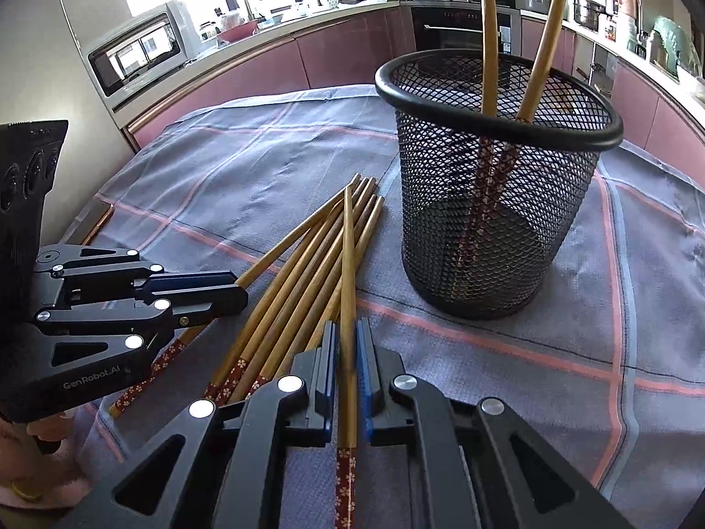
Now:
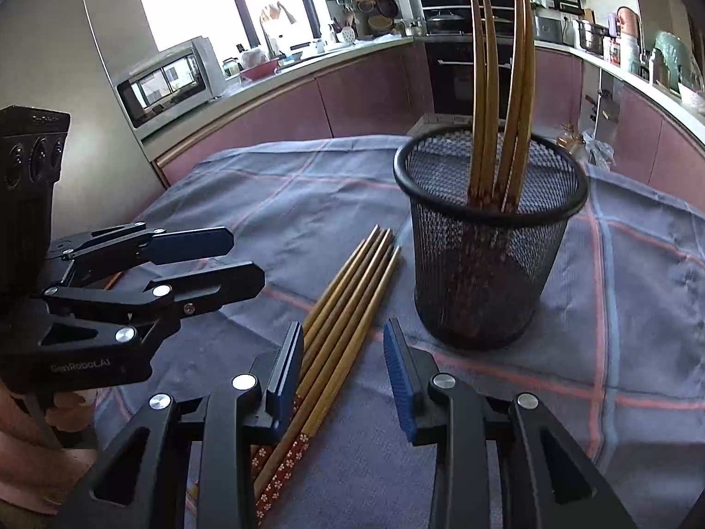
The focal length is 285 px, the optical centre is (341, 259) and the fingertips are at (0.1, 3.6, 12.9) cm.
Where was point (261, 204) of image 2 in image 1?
[229, 158]
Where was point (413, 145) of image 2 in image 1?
[401, 65]
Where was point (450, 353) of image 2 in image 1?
[447, 323]
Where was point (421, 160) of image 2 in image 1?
[413, 79]
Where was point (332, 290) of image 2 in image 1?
[303, 248]
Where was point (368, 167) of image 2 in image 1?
[347, 115]
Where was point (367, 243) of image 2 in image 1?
[345, 193]
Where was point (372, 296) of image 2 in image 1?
[351, 253]
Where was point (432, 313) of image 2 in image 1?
[423, 274]
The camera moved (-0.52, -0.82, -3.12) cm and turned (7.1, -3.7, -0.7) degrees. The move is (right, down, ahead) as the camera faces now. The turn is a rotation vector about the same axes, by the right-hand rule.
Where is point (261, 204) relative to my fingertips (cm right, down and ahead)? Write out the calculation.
In image 1: (229, 158)
Lens distortion: too large to triangulate
Depth ~ 31.3 cm
Right of the camera ~ -9.2 cm
Down from the camera ~ -6.2 cm
From the fingertips = (right, down, depth) - fingertips = (-9.2, -6.2, 31.3) - (0.1, 3.6, 12.9) = (-9.3, -9.8, 18.4) cm
Would closing now pinch that exact spot? no
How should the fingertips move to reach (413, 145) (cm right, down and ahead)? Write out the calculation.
In image 1: (401, 65)
Lens distortion: too large to triangulate
Depth ~ 13.1 cm
Right of the camera ~ 3.6 cm
Down from the camera ~ -5.7 cm
From the fingertips = (right, down, depth) - fingertips = (3.6, -5.7, 13.1) - (0.1, 3.6, 12.9) = (3.5, -9.3, 0.2) cm
Would closing now pinch that exact spot? no
